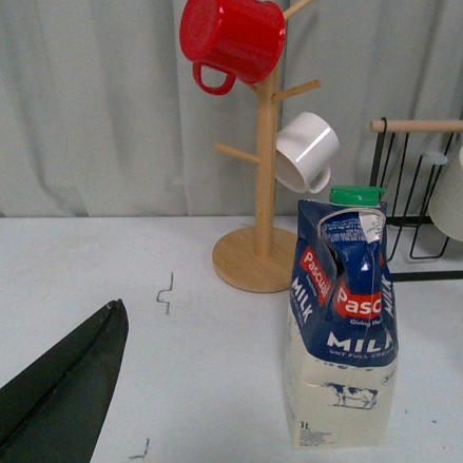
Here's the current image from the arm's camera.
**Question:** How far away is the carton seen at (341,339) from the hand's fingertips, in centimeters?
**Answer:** 15.8 centimeters

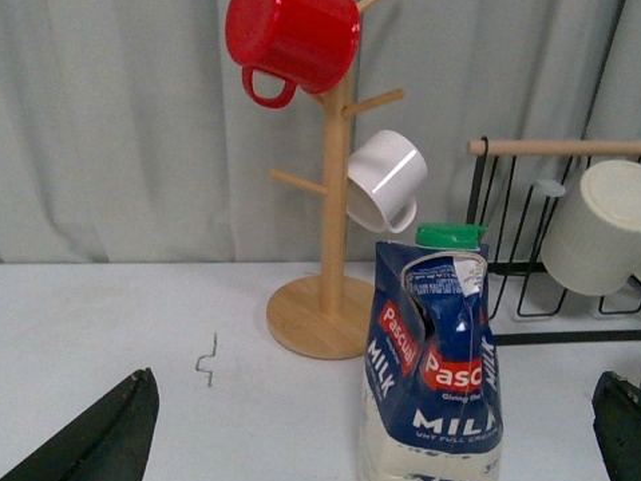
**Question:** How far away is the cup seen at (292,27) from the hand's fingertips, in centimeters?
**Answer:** 29.0 centimeters

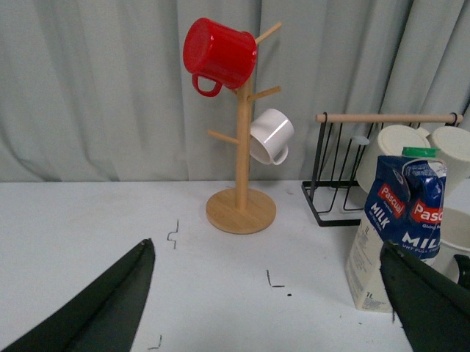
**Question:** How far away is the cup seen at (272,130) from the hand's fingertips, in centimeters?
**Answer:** 37.3 centimeters

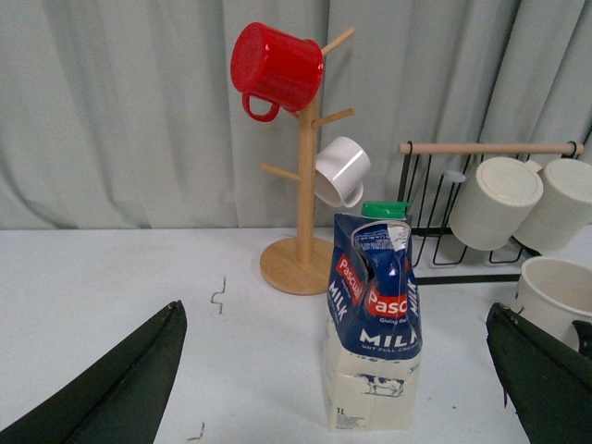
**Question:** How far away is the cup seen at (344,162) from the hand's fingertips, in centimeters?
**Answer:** 37.6 centimeters

